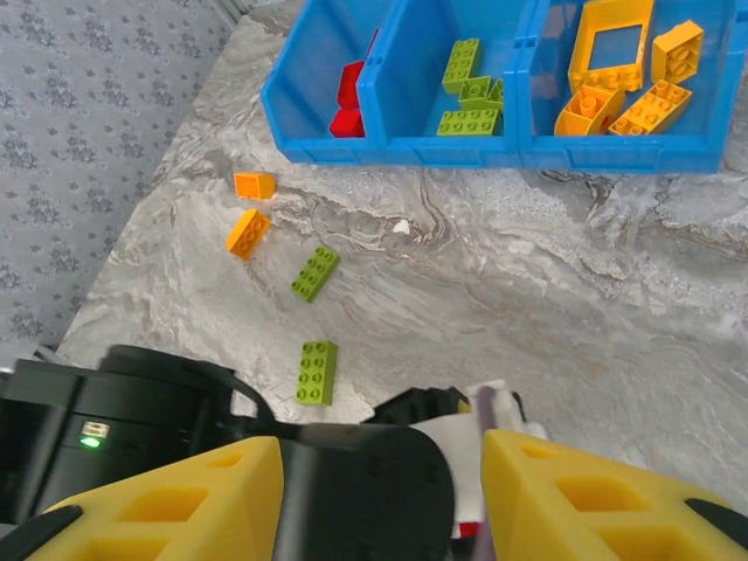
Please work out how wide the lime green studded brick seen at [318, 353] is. Approx. 3.5 cm.
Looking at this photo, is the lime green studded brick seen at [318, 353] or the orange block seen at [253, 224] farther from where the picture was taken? The orange block.
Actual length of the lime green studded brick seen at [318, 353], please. Approx. 6.3 cm.
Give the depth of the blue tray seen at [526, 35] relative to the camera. Approx. 38.5 cm.
